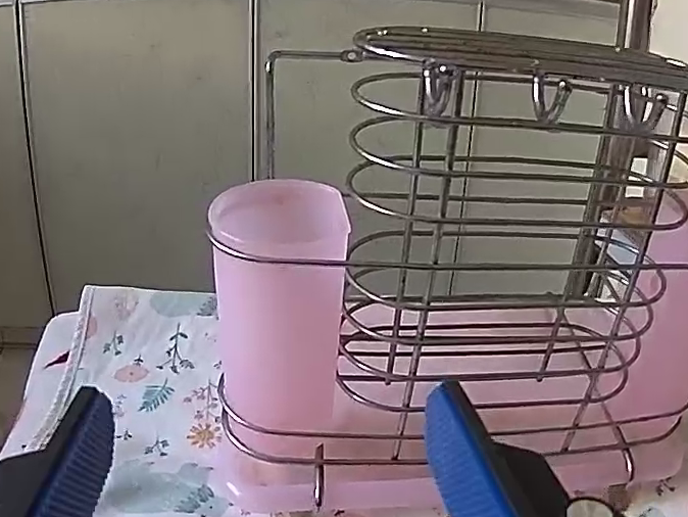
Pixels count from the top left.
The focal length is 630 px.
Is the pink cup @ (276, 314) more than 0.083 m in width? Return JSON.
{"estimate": false}
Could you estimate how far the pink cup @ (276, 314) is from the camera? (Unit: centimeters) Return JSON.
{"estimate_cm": 26.2}
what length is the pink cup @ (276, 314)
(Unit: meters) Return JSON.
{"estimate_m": 0.119}
